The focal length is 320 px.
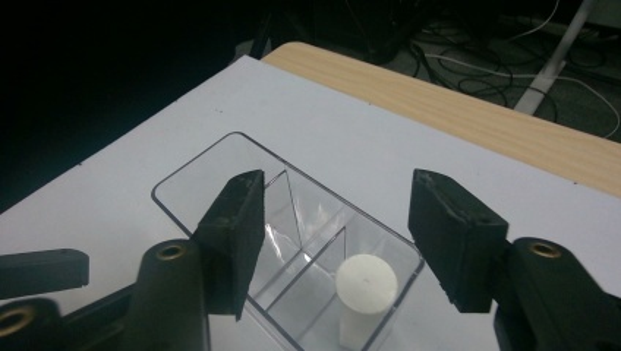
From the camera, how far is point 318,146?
12.43 inches

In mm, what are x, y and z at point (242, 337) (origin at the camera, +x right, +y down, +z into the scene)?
(-44, 107, 209)

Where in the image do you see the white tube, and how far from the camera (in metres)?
(363,291), 0.139 metres

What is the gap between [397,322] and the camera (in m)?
0.204

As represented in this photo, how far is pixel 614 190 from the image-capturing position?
274 mm

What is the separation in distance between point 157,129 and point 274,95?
137 millimetres

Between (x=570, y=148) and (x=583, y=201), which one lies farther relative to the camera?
(x=570, y=148)

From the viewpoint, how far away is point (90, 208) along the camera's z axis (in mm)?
285

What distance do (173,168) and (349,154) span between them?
0.566 ft

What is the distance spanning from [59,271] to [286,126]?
227 mm

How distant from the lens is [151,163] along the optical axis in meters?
0.319

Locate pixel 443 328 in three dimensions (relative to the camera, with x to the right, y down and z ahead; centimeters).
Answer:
(8.4, 9.7, 20.0)

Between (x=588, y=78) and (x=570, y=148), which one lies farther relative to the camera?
(x=588, y=78)

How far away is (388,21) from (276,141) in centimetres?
124.3

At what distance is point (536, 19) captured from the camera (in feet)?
5.127

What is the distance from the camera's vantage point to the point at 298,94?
375 mm

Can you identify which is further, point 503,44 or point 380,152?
point 503,44

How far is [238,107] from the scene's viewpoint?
36.8 cm
